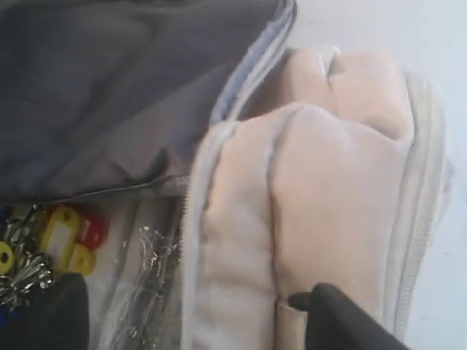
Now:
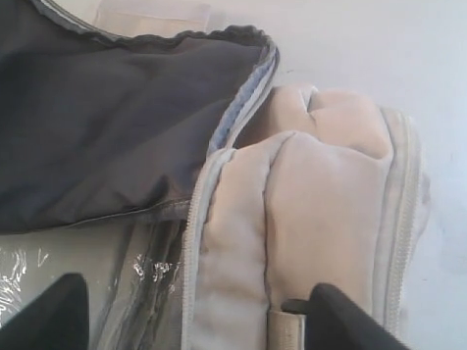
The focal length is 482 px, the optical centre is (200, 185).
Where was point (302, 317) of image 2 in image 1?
[306, 314]
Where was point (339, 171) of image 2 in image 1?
[354, 154]
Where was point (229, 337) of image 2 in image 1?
[229, 330]
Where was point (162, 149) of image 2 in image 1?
[164, 119]
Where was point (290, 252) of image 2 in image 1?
[297, 242]
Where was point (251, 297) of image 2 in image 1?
[256, 288]
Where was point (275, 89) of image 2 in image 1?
[290, 51]
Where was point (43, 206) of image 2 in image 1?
[43, 176]
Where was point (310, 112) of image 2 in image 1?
[329, 77]
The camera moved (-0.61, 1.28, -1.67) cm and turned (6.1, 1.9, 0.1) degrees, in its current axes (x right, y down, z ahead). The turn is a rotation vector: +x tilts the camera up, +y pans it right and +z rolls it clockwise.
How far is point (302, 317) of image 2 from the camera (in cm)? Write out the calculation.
Same point in image 1: (306, 314)
Lens distortion: small
Corrected for the turn = (306, 314) rotated by (-6.1, -1.9, -0.1) degrees = (293, 370)
Shift in y = 370 − 317 = 53 px
Pixels from centre = 370 − 185 = 185 px
Depth = (focal length × move down − pixels from centre × move ahead) / shift = (482 × 1.28 − 185 × (-1.67)) / 53 = (616.96 − (-308.95)) / 53 = 925.91 / 53 = 17.5 cm
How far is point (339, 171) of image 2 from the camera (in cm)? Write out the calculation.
Same point in image 1: (354, 154)
Lens distortion: small
Corrected for the turn = (354, 154) rotated by (-6.1, -1.9, -0.1) degrees = (336, 205)
Shift in y = 205 − 171 = 34 px
Pixels from centre = 205 − 185 = 20 px
Depth = (focal length × move down − pixels from centre × move ahead) / shift = (482 × 1.28 − 20 × (-1.67)) / 34 = (616.96 − (-33.4)) / 34 = 650.36 / 34 = 19.1 cm
